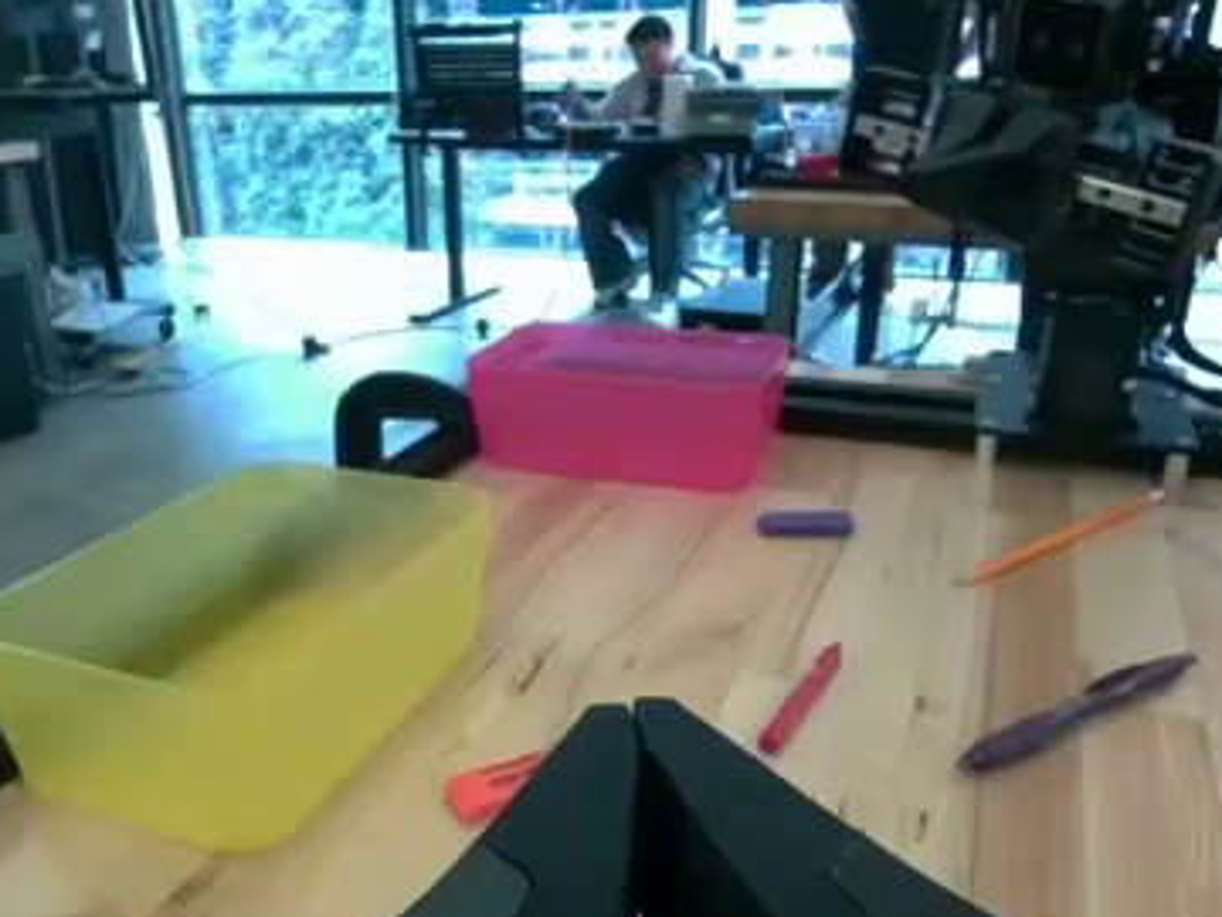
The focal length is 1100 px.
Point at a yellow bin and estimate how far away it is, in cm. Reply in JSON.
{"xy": [215, 653], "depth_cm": 47.5}
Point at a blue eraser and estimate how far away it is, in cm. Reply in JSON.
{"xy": [789, 524], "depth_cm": 59.1}
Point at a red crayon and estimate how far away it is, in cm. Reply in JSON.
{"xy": [779, 731], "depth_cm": 41.4}
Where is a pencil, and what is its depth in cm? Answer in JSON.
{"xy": [1128, 511], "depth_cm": 60.2}
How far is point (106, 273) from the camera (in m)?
4.094
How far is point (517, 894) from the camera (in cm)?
6.6
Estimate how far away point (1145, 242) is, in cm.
49.8
